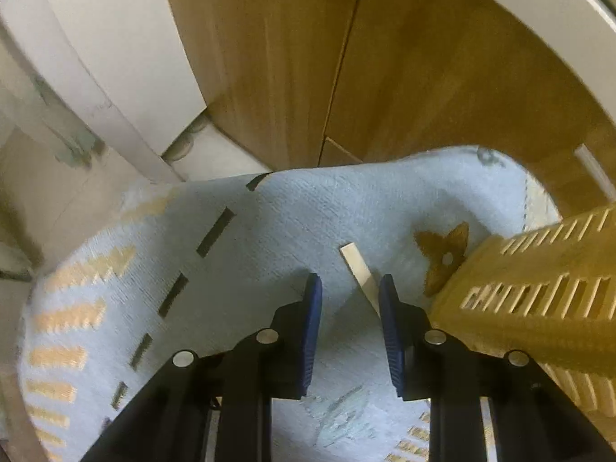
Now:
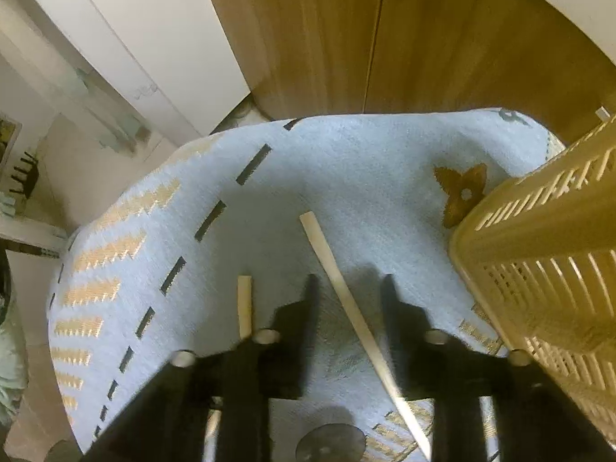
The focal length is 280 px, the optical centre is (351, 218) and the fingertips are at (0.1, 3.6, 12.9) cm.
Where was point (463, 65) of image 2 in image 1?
[438, 97]
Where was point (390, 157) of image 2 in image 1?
[367, 227]
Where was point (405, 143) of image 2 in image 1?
[384, 209]
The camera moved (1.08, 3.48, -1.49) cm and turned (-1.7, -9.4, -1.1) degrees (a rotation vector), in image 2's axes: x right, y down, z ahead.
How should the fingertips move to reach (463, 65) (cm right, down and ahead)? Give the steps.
In image 1: (438, 97)
Lens distortion: too large to triangulate
Depth by eye ≈ 23.3 cm
Right of the camera ≈ 11.3 cm
Down from the camera ≈ -15.3 cm
Offset = (right, down, depth) − fingertips = (11.3, -15.3, 23.3) − (0.1, 3.6, 12.9) = (11.2, -18.9, 10.4) cm
If I closed now, would that point be between the fingertips? no
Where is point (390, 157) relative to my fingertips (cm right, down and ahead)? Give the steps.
In image 1: (367, 227)
Lens distortion: small
With the camera's turn undone = (367, 227) rotated by (1.7, 9.4, 1.1) degrees = (414, 220)
Shift in y = 220 − 157 = 63 px
Pixels from centre = 220 − 218 = 2 px
Depth = (focal length × move down − pixels from centre × move ahead) ÷ shift = (280 × 3.48 − 2 × (-1.49)) ÷ 63 = (974.4 − (-2.98)) ÷ 63 = 977.38 ÷ 63 = 15.5 cm
Right of the camera = (x − centre x) × depth ÷ focal length = (390 − 351) × 15.5 ÷ 280 = 2.2 cm
Down from the camera = (y − centre y) × depth ÷ focal length = (157 − 218) × 15.5 ÷ 280 = -3.4 cm
Offset = (right, down, depth) − fingertips = (2.2, -3.4, 15.5) − (0.1, 3.6, 12.9) = (2.1, -7.0, 2.6) cm
If I closed now, would that point be between the fingertips? no
